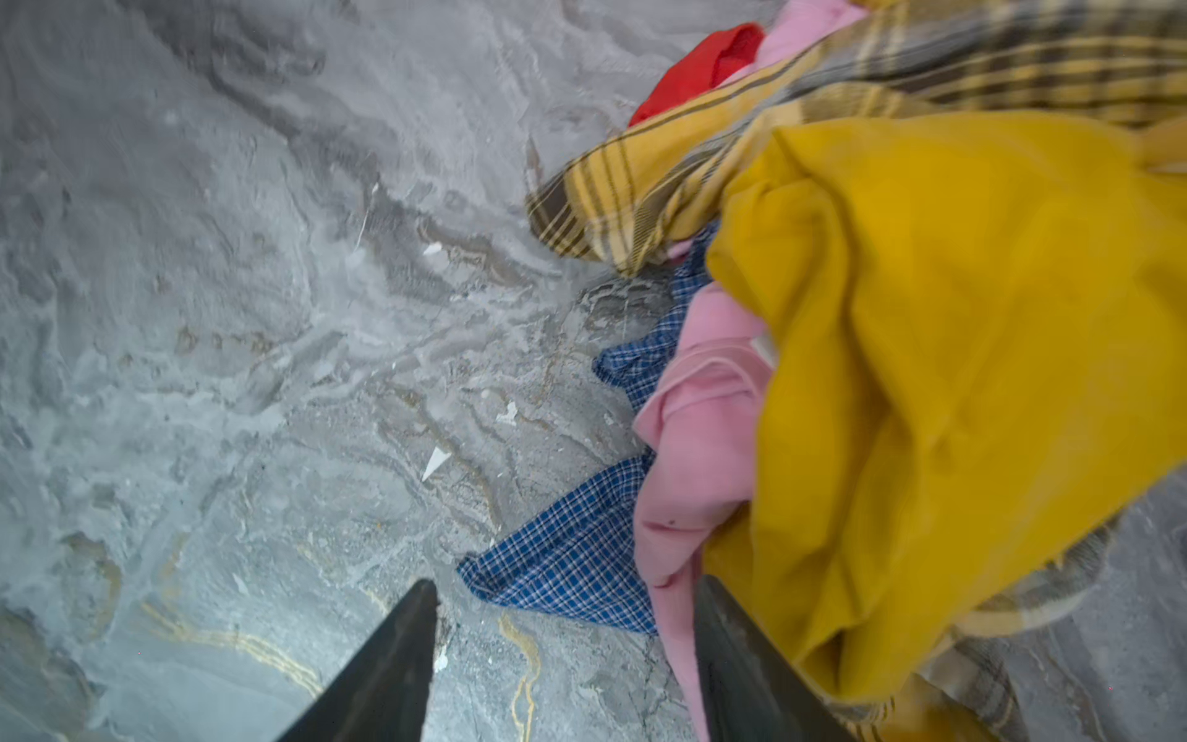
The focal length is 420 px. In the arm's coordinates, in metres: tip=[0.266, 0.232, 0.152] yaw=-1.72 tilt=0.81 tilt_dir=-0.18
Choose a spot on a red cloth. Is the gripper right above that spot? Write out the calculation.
Red cloth: at (727, 50)
Where the gripper would land: (552, 556)
Gap right in the picture ≈ 0.111 m
Gap up in the picture ≈ 0.286 m
Picture right, in the arm's axes = (cos(yaw), sin(yaw)) = (cos(-1.72), sin(-1.72)) = (-0.149, -0.989)
Picture up, in the arm's axes = (-sin(yaw), cos(yaw)) = (0.989, -0.149)
Move = gap right × picture right + gap up × picture up = 0.111 × (-0.149, -0.989) + 0.286 × (0.989, -0.149) = (0.266, -0.152) m
New position = tip + move = (0.266, 0.232) + (0.266, -0.152) = (0.532, 0.080) m
Length of the move = √(0.266² + (-0.152)²) = 0.306 m
Lined up (within 0.02 m)? 0.306 ≥ 0.02, so no
